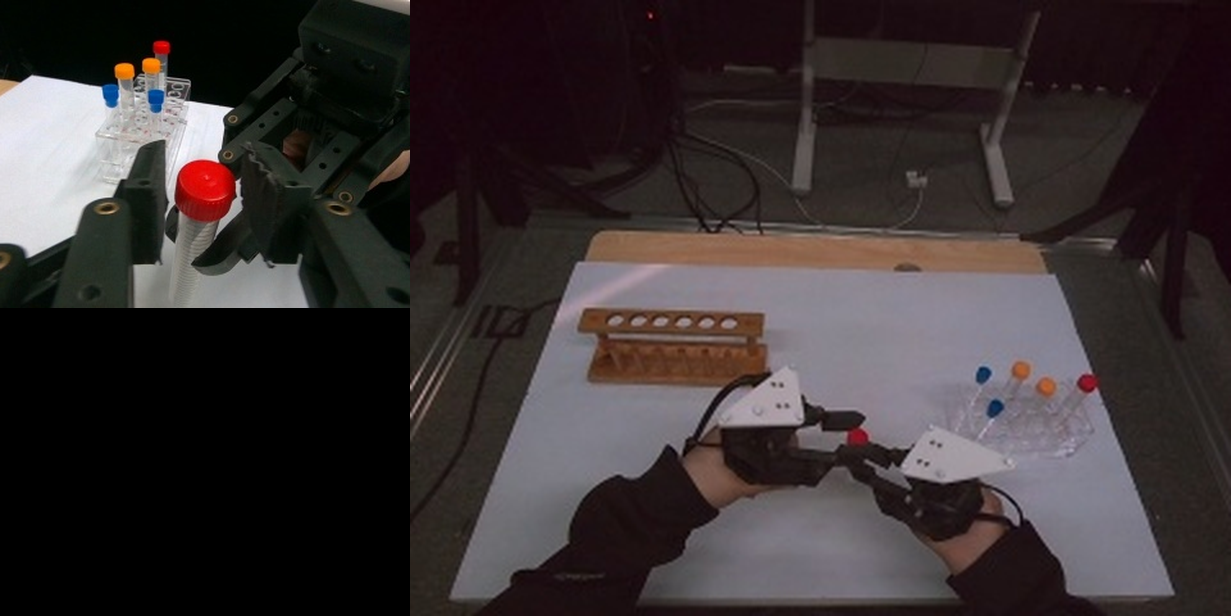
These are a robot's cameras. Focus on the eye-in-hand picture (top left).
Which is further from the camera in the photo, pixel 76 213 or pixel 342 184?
pixel 76 213

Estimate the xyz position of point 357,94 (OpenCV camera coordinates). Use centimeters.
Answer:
(7.3, -2.9, 14.0)

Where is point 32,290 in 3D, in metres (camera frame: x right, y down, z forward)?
(-0.038, 0.030, 0.058)

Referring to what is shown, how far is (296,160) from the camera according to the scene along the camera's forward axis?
0.611 ft

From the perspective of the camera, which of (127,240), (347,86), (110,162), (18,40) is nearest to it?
(127,240)

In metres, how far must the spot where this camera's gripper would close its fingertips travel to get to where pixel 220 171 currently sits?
0.013

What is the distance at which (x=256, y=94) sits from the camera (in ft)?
0.514

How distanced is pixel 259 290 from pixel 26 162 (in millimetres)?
312

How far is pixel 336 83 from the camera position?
14.5 centimetres

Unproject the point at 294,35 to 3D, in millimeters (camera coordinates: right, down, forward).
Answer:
(232, -311, 753)

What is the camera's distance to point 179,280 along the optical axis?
142mm

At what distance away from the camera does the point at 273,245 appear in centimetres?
7.8

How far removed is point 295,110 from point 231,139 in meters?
0.037

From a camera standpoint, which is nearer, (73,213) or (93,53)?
(73,213)

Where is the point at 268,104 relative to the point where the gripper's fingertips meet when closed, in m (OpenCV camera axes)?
(0.036, -0.035, 0.046)

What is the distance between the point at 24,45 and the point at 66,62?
0.232 m

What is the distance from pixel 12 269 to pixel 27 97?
50.2 cm

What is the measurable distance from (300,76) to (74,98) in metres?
0.428

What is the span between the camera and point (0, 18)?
1.109m

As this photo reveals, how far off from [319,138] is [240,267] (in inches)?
6.47

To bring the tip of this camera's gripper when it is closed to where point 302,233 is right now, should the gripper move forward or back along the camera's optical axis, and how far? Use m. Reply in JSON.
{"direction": "back", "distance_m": 0.039}

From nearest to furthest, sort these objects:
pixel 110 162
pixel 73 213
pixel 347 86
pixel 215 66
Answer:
pixel 347 86 → pixel 73 213 → pixel 110 162 → pixel 215 66

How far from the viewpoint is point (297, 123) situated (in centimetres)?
16.0

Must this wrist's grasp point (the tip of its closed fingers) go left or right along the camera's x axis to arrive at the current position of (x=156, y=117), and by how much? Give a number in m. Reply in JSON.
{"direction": "left", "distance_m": 0.050}

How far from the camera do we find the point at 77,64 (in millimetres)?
1109

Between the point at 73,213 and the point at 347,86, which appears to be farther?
the point at 73,213

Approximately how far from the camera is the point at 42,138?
0.379 m
